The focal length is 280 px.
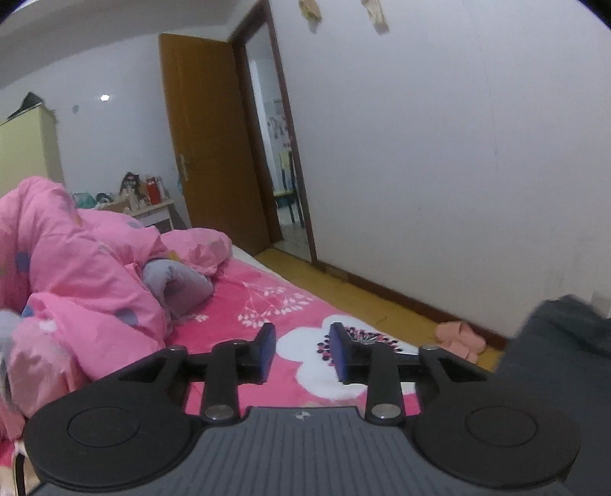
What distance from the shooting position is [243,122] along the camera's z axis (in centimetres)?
206.3

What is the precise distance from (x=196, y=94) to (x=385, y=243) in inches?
64.94

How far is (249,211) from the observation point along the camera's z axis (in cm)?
222.2

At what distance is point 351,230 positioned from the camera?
1479 mm

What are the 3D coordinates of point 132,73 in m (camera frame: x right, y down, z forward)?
(-1.373, -1.498, 1.584)

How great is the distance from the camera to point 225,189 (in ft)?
6.590

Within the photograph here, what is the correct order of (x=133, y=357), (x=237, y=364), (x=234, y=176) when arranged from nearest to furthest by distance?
(x=237, y=364), (x=133, y=357), (x=234, y=176)

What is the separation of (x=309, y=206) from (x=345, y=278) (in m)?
0.491

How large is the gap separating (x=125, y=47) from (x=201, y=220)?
1694 millimetres

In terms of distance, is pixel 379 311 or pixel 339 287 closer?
pixel 379 311

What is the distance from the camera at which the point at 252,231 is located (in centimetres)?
227.3

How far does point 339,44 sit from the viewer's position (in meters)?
1.015

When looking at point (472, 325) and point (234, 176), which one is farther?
point (234, 176)

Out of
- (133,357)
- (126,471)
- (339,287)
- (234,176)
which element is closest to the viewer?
(126,471)

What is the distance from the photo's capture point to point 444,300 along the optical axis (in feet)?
3.639

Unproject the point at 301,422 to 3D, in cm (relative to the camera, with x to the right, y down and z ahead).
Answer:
(-0.1, 3.2, 5.0)

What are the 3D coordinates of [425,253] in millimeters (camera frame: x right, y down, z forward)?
(508, -32, 1117)

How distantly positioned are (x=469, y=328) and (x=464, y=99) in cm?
89.5

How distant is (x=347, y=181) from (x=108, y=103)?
1.934 m

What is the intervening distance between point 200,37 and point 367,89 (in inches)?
70.71

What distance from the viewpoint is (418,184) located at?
102.2 cm

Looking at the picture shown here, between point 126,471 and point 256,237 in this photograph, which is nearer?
point 126,471

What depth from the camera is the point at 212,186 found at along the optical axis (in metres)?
1.915
